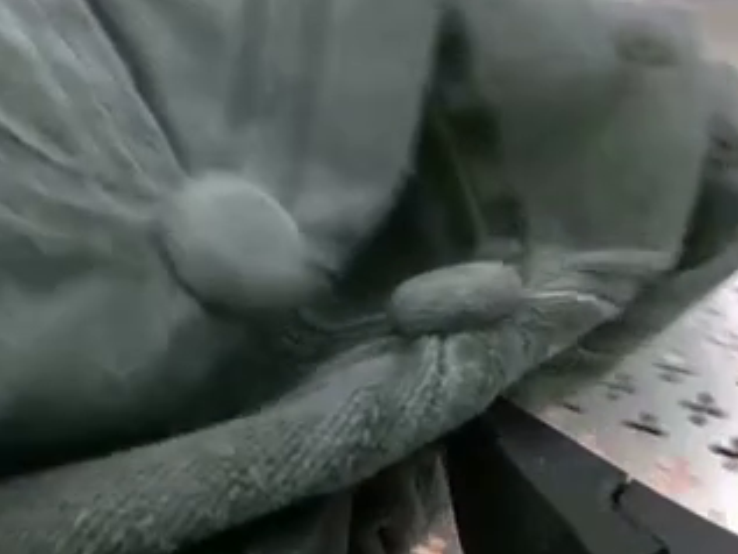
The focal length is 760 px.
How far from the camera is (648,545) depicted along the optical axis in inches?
2.40

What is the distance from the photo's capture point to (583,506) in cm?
6.9

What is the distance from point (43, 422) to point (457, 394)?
0.05 m

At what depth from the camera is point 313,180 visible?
10.0 centimetres

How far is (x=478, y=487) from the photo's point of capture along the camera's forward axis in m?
0.09

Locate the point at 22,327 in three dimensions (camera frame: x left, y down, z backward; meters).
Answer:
(0.038, 0.005, -0.079)

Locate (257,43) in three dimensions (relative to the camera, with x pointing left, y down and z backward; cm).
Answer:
(1.5, -3.2, -10.2)

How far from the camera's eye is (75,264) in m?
0.08

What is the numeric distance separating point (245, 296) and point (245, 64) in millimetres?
34

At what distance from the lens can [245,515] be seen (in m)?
0.07

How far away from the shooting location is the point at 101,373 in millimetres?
81

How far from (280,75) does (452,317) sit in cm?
4.1

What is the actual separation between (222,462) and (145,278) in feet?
0.09

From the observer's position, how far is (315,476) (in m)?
0.07

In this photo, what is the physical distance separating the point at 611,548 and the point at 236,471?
1.31 inches

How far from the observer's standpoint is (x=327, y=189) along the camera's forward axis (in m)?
0.10

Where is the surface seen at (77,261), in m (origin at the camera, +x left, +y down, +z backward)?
(0.033, -0.002, -0.083)
